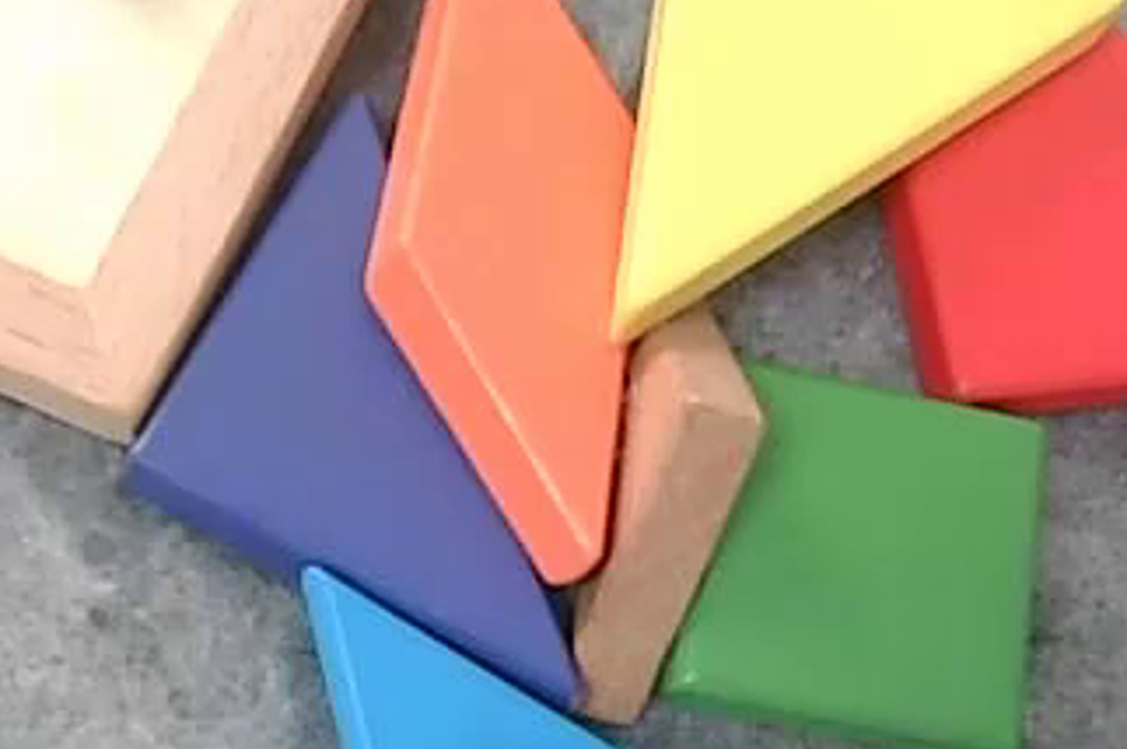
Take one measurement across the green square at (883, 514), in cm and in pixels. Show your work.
True span: about 3.6 cm
Edge pixels: (838, 731), (908, 395)
Span in the image = sqrt((908 - 838)^2 + (731 - 395)^2) = 343 px
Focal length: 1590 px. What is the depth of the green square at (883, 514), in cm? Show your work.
Distance from the camera = focal length * true span / span in the image = 1590 * 3.6 / 343 = 16.7 cm
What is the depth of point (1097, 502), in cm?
16.7
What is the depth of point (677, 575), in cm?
15.1
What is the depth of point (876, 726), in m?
0.156
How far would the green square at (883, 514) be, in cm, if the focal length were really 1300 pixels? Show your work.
Distance from the camera = focal length * true span / span in the image = 1300 * 3.6 / 343 = 13.6 cm
